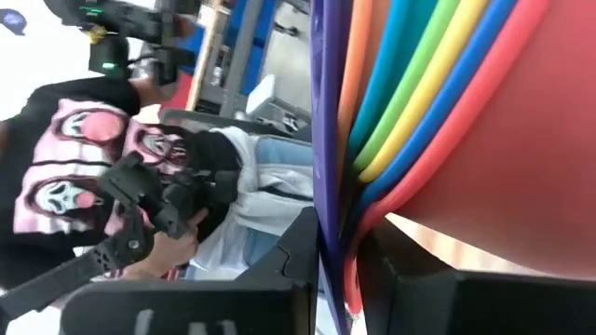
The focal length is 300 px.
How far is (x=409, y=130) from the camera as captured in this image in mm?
70

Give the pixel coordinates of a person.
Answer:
(81, 166)

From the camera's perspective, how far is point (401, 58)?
6.7cm

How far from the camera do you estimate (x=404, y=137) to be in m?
0.07

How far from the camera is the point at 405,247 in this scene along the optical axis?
0.07 metres

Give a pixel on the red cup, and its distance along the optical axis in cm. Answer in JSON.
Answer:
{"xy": [484, 150], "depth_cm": 7.4}

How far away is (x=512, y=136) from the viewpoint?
7.1 cm

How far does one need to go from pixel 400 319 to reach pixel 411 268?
0.01 meters

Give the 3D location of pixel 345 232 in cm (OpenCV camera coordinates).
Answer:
(1.3, 1.8, 8.8)

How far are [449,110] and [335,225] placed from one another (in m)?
0.04

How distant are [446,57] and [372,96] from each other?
18 millimetres

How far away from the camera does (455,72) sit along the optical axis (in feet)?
0.20

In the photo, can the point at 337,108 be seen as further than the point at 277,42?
No

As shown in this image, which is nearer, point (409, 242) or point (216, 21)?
point (409, 242)

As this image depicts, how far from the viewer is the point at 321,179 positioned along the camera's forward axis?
8.4cm

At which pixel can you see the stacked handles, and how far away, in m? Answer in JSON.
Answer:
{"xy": [346, 236], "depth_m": 0.088}

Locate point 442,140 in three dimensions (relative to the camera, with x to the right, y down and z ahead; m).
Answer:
(0.031, -0.006, 0.066)

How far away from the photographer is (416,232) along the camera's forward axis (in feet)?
0.93

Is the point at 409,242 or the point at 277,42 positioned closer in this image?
the point at 409,242

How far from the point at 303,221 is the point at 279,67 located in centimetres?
268.3
